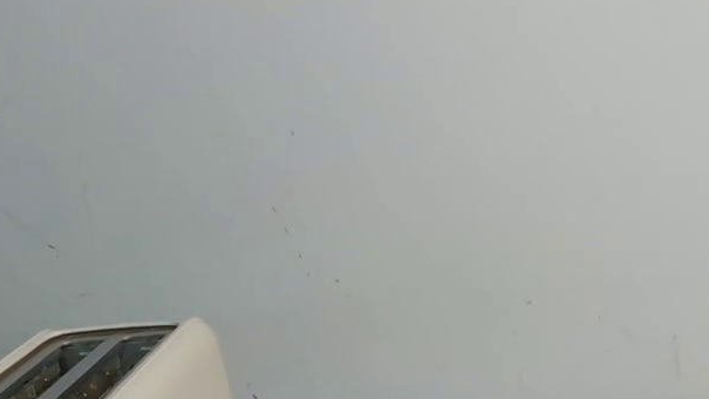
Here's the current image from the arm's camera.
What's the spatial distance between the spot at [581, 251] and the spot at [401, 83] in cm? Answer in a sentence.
It comes to 18 cm.
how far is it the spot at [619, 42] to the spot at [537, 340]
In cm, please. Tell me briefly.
About 23 cm, straight-line.
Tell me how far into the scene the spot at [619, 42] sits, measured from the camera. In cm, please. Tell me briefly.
Roughly 73 cm from the viewpoint.
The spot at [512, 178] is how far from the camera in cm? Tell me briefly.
Somewhere near 77 cm.
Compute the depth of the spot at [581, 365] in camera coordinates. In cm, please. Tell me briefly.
Roughly 81 cm from the viewpoint.
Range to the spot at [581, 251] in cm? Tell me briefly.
Depth: 78 cm.
